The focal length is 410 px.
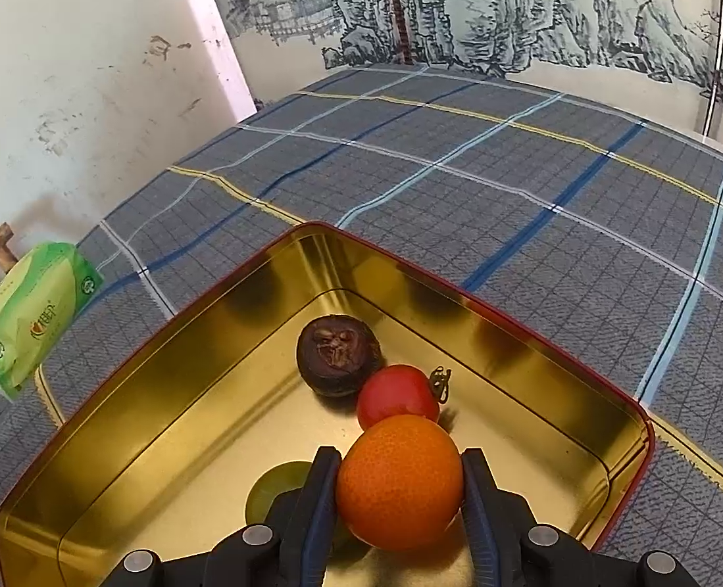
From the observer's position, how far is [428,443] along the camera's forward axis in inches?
4.03

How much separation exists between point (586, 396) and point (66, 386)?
0.966 ft

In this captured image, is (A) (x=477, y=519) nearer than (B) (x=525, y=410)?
Yes

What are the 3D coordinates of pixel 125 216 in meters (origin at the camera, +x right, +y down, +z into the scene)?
(-0.266, -0.095, 0.399)

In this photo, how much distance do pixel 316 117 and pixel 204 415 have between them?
1.231ft

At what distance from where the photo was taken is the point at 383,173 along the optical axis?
312mm

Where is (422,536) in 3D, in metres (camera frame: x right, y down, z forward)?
(0.015, 0.062, 0.089)

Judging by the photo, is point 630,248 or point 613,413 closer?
point 613,413

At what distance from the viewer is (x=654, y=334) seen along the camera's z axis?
0.160 meters

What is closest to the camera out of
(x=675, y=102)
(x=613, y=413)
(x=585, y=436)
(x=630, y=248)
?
(x=613, y=413)

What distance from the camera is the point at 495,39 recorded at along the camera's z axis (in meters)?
0.510

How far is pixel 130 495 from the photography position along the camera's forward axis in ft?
0.538

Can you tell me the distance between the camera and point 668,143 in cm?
28.9

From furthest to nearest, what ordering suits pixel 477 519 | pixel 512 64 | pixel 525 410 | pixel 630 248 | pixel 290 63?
pixel 290 63 → pixel 512 64 → pixel 630 248 → pixel 525 410 → pixel 477 519

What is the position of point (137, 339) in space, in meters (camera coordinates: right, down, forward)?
(-0.155, 0.026, 0.247)

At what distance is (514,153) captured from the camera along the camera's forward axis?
301 millimetres

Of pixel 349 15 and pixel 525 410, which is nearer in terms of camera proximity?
pixel 525 410

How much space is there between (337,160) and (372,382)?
0.827 ft

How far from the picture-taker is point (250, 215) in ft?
1.033

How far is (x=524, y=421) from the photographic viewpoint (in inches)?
5.85

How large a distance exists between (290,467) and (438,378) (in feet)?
0.211

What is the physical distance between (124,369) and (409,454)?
0.440 feet

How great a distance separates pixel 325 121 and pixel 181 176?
175 millimetres
